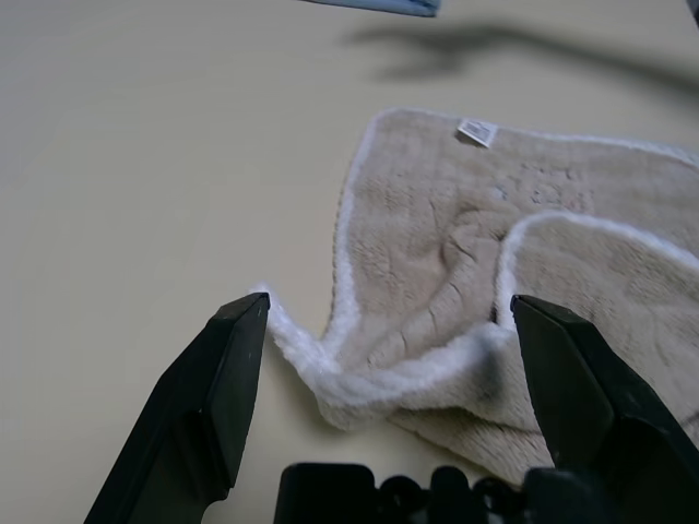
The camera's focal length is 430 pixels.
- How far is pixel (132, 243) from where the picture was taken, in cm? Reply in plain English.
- The z-distance from the camera to pixel (132, 243) is 24cm.
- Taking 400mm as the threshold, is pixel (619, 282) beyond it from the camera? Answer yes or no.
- no
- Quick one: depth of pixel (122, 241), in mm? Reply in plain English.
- Along the camera's viewing axis, pixel (122, 241) is 239mm out.
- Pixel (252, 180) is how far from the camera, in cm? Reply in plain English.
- The estimated depth of pixel (252, 180) from the camera is 27cm.
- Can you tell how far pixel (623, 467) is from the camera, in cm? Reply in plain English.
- In camera coordinates, pixel (623, 467) has a depth of 8cm.
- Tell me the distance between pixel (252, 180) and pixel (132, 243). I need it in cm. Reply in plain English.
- The distance from pixel (252, 180) to pixel (132, 243) is 8cm.
